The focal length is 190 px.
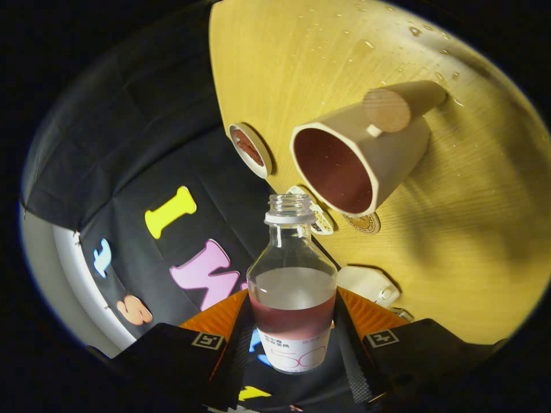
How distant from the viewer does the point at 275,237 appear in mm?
112

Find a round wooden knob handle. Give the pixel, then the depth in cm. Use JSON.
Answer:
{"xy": [387, 111], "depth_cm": 6.1}

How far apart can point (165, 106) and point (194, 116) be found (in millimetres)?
191

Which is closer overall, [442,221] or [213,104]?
[442,221]

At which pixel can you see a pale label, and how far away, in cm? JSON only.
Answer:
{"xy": [291, 298], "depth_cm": 9.5}

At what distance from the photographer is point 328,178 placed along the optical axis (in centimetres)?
17.1

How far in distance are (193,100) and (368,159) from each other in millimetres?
1017

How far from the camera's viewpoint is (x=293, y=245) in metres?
0.109

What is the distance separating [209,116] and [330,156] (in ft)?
3.232

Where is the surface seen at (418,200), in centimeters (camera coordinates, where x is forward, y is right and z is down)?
(19.1, 18.1, -1.1)

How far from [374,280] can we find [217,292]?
60.2cm

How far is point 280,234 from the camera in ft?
0.360

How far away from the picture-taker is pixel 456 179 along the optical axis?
0.124 metres

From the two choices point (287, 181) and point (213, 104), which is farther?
point (213, 104)

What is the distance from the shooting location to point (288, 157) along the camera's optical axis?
415mm

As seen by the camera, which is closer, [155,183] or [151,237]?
[151,237]

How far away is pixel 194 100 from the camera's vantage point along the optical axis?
0.755m

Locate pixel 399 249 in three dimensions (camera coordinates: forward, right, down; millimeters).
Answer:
(288, 230, 92)

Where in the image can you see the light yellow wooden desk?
[474, 240]

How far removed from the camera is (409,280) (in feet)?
1.021
